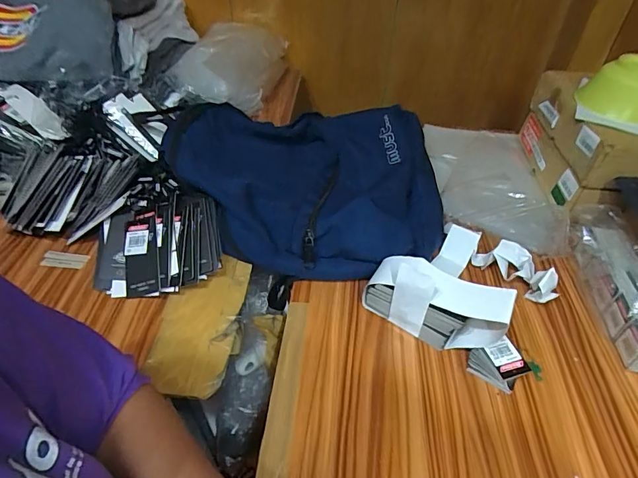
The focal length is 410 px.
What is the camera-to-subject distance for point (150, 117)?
668 millimetres

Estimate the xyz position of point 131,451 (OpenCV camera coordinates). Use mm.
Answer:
(-144, 163, 311)

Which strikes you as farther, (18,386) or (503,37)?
(503,37)

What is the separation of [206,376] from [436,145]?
662 millimetres

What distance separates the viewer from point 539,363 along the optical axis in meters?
0.482

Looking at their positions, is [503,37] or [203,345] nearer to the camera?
[203,345]

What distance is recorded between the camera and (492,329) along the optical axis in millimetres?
472

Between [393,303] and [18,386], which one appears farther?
[393,303]

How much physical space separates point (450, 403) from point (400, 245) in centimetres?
20.8

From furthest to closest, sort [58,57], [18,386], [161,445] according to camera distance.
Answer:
[58,57], [161,445], [18,386]

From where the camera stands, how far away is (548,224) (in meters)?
0.604

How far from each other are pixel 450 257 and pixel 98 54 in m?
0.692

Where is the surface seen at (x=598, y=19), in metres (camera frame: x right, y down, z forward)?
(0.604, -0.474, 0.880)

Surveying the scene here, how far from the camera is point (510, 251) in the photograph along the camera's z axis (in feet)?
1.855

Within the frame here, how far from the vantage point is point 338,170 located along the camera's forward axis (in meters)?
0.666

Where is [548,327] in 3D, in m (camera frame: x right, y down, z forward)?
(0.294, 0.113, 0.521)

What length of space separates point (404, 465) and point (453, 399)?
93mm

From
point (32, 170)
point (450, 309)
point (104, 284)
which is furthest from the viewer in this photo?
point (32, 170)

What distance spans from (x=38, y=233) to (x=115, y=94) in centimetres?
27.3

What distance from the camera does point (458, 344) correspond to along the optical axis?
1.606ft

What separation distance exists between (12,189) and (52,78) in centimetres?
23.7

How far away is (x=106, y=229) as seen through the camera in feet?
1.912

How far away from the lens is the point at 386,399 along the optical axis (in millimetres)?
453
